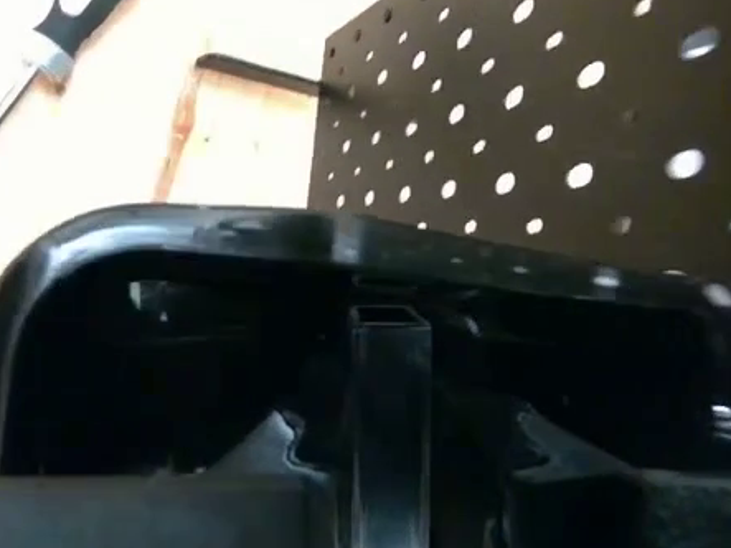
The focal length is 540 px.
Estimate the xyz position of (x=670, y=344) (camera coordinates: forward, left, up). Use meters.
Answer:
(0.121, -0.067, -0.015)

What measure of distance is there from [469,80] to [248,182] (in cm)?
13.7

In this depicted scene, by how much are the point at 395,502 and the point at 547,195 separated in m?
0.106

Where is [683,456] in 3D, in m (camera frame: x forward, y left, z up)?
(0.115, -0.066, -0.038)

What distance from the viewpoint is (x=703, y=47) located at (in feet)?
0.412

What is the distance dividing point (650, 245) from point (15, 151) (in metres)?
0.245

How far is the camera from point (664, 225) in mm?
128

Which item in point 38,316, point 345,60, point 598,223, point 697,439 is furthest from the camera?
point 345,60

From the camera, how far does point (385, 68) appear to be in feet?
0.785

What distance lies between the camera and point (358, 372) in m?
0.085

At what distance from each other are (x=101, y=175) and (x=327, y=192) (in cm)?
11.0

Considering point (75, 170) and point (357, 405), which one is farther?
point (75, 170)

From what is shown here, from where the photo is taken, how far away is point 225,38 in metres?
0.269

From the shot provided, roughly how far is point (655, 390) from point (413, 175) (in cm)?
12.1

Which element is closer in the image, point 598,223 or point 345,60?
point 598,223

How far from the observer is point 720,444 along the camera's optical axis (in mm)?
111

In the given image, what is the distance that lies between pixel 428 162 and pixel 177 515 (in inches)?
7.29

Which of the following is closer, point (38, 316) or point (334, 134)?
point (38, 316)

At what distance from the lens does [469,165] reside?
0.608ft

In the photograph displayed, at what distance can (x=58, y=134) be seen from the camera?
23.1 centimetres

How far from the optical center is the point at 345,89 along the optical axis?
268 millimetres

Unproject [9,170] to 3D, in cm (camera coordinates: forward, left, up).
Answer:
(22.2, 15.7, 4.6)

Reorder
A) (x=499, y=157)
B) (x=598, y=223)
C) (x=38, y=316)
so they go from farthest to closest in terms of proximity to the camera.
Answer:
(x=499, y=157) → (x=598, y=223) → (x=38, y=316)
